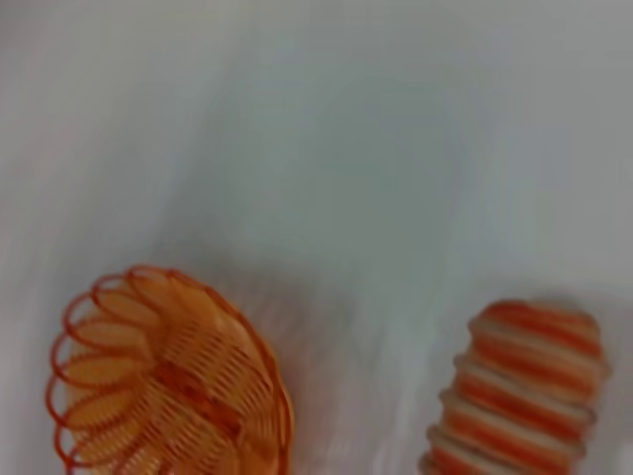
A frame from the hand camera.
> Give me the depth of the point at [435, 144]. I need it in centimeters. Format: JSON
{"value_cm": 34}
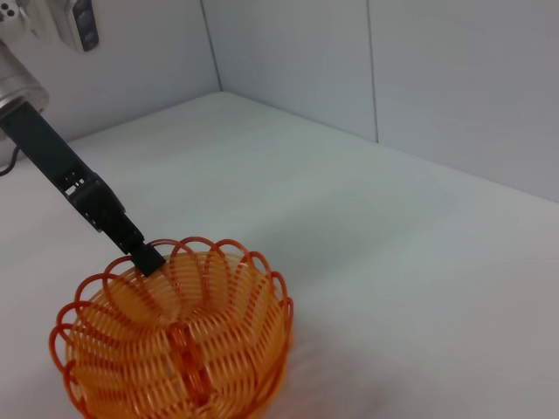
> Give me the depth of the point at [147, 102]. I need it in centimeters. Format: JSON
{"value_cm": 86}
